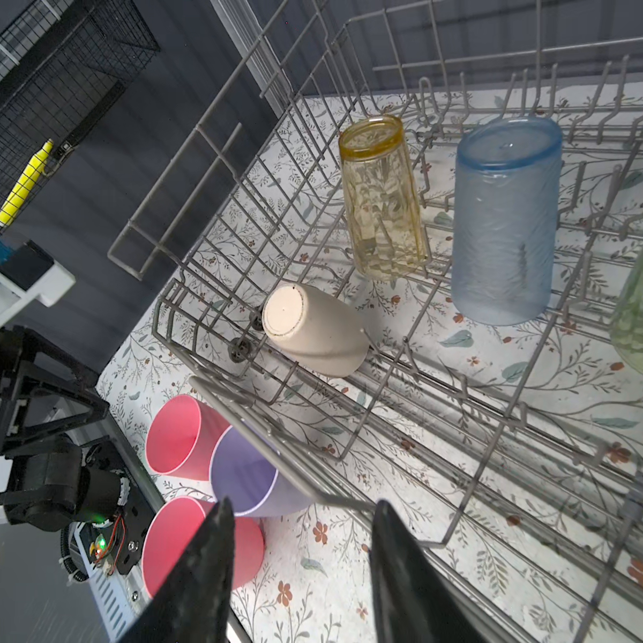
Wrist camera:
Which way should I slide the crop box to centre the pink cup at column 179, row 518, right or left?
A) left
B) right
A)
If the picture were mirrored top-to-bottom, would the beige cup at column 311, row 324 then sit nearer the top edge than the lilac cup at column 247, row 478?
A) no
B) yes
A)
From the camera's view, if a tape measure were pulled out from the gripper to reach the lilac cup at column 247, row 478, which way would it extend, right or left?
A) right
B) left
B)
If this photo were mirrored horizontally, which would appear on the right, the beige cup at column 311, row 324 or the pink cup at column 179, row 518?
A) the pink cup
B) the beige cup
A)
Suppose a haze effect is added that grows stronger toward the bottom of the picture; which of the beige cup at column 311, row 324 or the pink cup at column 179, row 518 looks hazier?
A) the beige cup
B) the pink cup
B)
